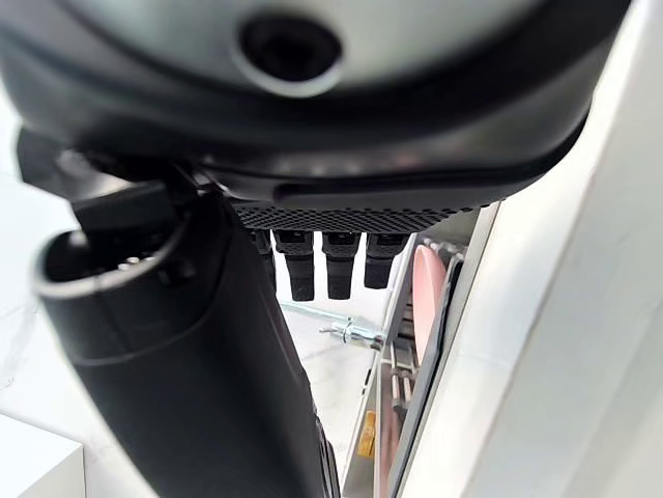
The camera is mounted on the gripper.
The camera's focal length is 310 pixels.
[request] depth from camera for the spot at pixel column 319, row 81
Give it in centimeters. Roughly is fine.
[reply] 4 centimeters.
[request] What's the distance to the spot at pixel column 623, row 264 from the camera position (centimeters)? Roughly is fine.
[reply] 11 centimeters.
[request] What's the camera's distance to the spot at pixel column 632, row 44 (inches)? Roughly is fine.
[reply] 4 inches.
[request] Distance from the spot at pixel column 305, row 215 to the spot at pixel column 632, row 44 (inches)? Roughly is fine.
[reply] 5 inches.
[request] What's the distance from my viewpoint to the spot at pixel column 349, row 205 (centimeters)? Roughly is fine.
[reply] 7 centimeters.
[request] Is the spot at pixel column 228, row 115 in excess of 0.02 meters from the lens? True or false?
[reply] True.
